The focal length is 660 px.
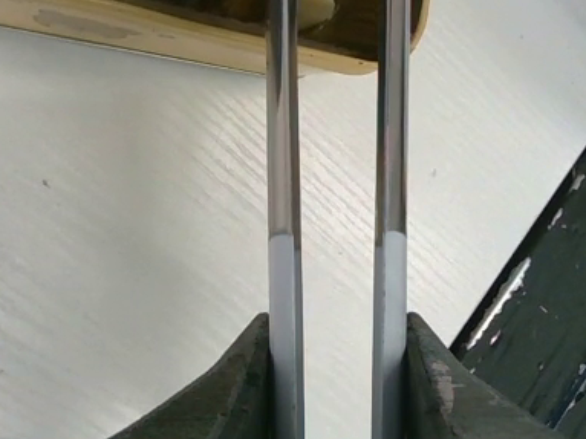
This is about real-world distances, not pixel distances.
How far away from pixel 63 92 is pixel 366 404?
160 millimetres

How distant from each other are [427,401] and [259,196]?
0.16 metres

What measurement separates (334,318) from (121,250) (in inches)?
3.27

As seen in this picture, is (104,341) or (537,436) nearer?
(537,436)

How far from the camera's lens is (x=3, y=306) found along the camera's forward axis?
0.22 m

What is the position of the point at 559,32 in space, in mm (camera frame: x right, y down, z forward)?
(115, -80, 278)

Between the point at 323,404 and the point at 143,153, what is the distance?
116 millimetres

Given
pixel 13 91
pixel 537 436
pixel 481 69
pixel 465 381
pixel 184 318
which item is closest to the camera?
pixel 537 436

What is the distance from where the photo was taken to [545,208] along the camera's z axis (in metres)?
0.28

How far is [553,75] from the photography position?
279 mm

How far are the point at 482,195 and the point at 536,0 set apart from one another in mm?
85

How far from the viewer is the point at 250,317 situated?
24.5 cm

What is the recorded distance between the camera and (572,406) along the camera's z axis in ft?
0.95

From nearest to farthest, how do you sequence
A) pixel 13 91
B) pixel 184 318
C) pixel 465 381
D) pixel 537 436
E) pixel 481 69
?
pixel 537 436
pixel 465 381
pixel 13 91
pixel 184 318
pixel 481 69

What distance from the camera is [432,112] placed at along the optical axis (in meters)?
0.26

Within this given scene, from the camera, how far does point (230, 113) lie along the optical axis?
23.8 cm

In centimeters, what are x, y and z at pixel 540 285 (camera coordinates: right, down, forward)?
(10.9, 2.9, 28.2)

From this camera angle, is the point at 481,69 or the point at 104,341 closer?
the point at 104,341

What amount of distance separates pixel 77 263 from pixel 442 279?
0.14m

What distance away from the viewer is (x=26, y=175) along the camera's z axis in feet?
0.72

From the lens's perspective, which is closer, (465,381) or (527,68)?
(465,381)

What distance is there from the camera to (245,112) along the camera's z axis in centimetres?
24.0

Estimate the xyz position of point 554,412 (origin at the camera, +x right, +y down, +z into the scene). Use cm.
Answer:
(11.9, 8.7, 28.7)
